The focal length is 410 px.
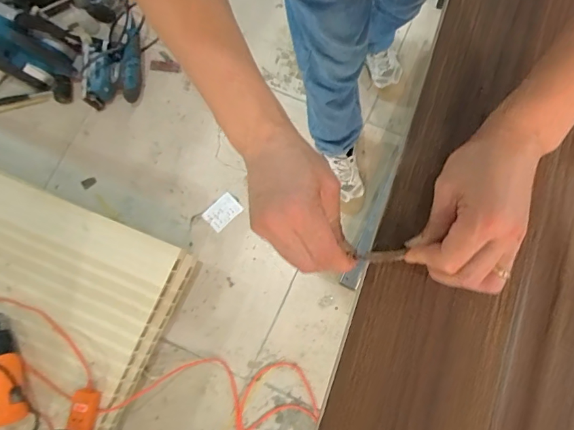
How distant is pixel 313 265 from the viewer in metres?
0.341

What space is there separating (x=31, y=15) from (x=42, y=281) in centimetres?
83.7

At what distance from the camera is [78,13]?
4.573 ft

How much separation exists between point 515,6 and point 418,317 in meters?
0.316

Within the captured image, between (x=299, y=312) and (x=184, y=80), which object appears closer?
(x=299, y=312)

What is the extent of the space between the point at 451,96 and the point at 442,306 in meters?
0.195

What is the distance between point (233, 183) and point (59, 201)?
502 mm

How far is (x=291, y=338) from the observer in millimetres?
1146

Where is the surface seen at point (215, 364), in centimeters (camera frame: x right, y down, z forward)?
(-18.6, 40.1, 113.7)

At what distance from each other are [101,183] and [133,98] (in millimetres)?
279

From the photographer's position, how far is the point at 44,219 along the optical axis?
1233mm

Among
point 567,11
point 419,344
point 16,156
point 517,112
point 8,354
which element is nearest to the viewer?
point 517,112

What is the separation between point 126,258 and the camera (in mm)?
1116

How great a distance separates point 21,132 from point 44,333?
626 millimetres

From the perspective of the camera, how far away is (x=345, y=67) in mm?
779

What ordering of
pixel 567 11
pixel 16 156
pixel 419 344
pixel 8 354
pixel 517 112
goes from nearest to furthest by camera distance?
pixel 517 112, pixel 419 344, pixel 567 11, pixel 8 354, pixel 16 156

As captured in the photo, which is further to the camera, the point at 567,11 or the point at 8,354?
the point at 8,354

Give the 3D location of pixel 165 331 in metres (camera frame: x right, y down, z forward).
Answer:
(-0.318, 0.311, 1.140)

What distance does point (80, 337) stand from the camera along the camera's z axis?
1.056 meters

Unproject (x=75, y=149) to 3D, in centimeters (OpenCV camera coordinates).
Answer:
(-63.1, -19.7, 131.5)

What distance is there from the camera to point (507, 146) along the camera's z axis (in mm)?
306

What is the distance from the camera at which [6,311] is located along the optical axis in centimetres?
107.2

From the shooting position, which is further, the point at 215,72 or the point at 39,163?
the point at 39,163
